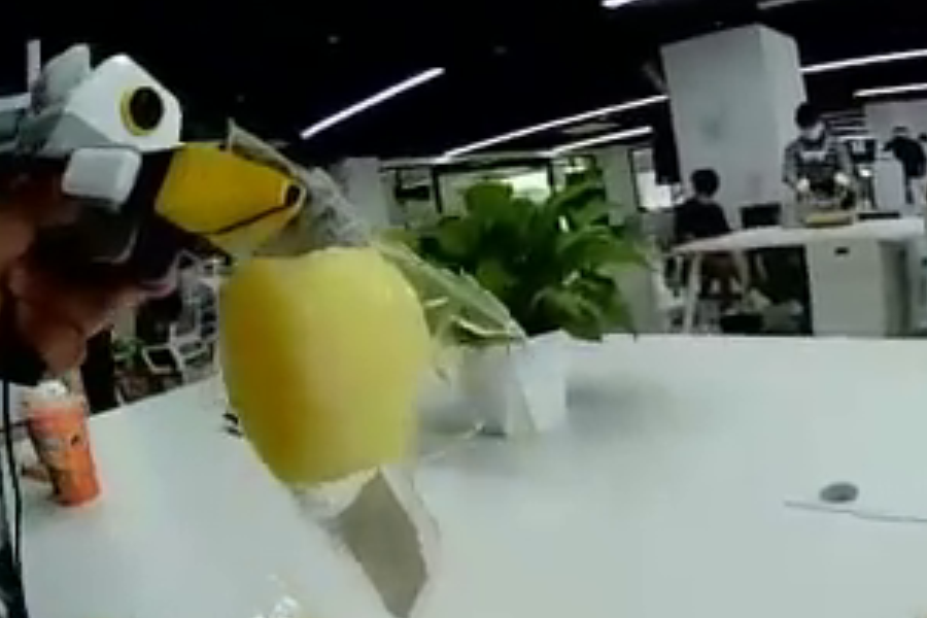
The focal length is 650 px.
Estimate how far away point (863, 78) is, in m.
5.62
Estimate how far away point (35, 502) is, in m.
0.83
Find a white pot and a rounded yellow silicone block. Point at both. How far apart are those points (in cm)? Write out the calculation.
White pot: pixel (514, 381), depth ~ 82.1 cm
Rounded yellow silicone block: pixel (329, 350), depth ~ 18.5 cm
Offset across the image ~ 6.6 cm
Depth offset = 82.1 - 18.5 = 63.6 cm
Total distance = sqrt(offset across the image**2 + depth offset**2) = sqrt(6.6**2 + 63.6**2) = 63.9 cm
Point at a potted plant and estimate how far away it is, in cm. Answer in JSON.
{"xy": [548, 254], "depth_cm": 78.8}
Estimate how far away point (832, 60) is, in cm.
551.2
